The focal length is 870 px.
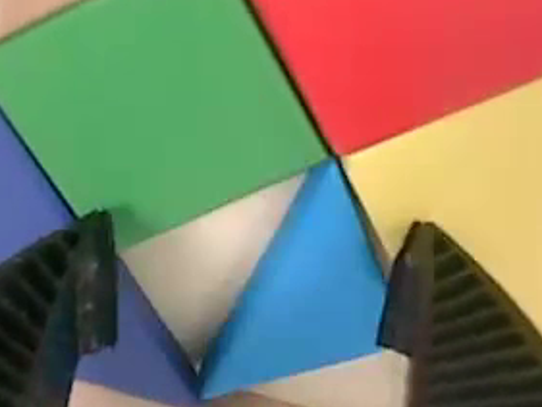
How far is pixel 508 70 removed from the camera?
124 millimetres

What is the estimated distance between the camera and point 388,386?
167mm

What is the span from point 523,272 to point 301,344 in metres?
0.036

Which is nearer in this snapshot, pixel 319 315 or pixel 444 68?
pixel 444 68

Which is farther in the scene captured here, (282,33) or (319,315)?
(319,315)

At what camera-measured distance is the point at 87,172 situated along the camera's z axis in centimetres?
12.9

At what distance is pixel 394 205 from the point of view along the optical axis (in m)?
0.134

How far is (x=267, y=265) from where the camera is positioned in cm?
14.3

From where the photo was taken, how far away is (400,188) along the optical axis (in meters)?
0.132

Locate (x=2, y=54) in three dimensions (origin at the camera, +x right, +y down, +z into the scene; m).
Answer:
(-0.037, -0.020, 0.116)

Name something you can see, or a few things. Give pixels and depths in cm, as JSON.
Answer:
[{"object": "small light blue triangle", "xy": [311, 290], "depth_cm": 14.3}, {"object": "green square", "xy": [147, 97], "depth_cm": 12.2}]

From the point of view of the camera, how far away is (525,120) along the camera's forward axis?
0.127 metres

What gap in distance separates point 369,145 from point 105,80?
0.039m

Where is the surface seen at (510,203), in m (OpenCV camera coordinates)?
(0.035, 0.000, 0.135)

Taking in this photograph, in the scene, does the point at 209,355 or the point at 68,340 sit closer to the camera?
the point at 68,340

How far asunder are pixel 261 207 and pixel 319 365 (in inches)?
1.15

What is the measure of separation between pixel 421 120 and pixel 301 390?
6.3 cm

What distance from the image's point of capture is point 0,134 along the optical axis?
12.5cm
